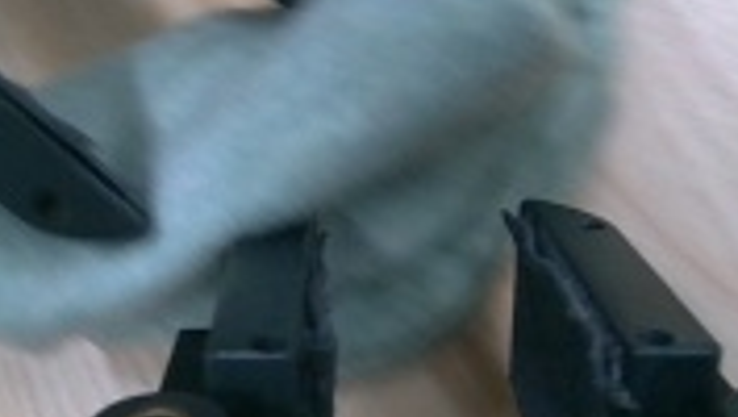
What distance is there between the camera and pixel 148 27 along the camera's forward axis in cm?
14.0

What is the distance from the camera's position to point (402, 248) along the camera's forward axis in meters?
0.09

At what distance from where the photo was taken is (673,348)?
0.213 feet

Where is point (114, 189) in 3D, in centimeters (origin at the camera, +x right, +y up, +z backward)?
(-2.8, 0.2, -9.8)

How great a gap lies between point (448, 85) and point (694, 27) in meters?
0.06

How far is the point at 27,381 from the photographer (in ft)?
0.42

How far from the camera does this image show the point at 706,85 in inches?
4.84

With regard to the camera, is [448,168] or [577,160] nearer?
[448,168]

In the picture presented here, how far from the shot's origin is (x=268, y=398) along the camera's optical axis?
0.213 feet

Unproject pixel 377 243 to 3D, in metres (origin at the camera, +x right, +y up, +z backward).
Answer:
(0.001, -0.004, -0.092)

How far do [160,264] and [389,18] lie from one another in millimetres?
40

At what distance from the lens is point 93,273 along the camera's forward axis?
10.3cm

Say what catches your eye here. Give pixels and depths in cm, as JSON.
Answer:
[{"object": "cloth", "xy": [377, 110], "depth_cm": 8.0}]

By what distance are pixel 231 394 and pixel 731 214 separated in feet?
0.26

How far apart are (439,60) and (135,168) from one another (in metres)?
0.04

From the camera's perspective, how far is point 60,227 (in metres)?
0.10
